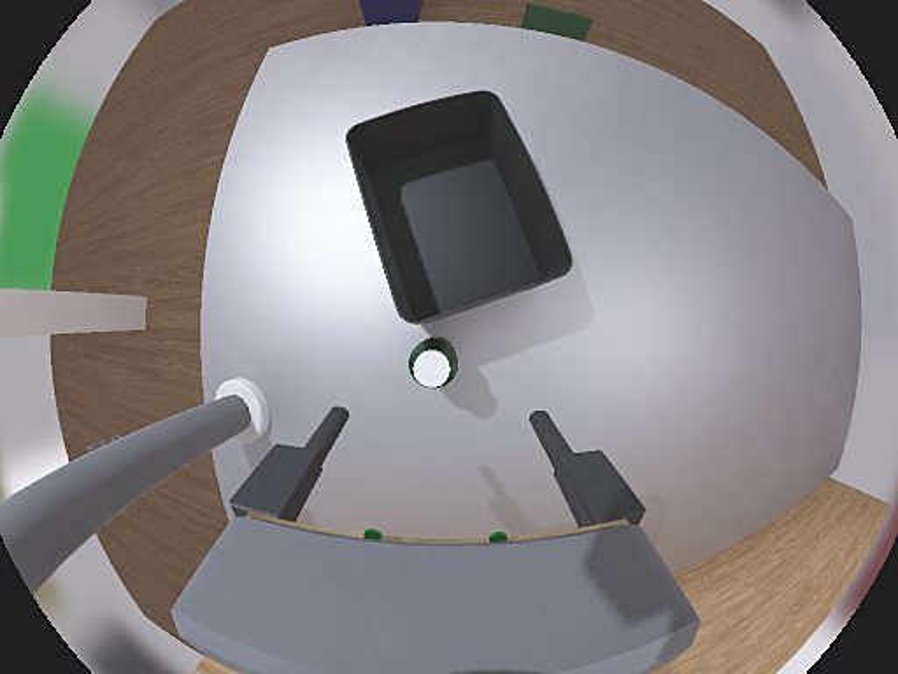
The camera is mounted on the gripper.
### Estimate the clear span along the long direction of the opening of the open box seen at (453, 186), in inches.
about 8.2 inches

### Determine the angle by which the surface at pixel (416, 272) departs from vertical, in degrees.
about 90°

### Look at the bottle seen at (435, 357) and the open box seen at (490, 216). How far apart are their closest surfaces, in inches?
about 0.6 inches

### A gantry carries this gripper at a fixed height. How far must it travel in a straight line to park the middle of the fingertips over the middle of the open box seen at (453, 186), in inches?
about 6.8 inches

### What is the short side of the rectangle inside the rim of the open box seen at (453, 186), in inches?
about 6.2 inches

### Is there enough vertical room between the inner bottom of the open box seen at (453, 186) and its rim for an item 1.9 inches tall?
yes

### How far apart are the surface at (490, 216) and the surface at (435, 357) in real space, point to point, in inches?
about 7.7 inches

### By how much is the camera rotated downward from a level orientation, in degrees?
about 87°

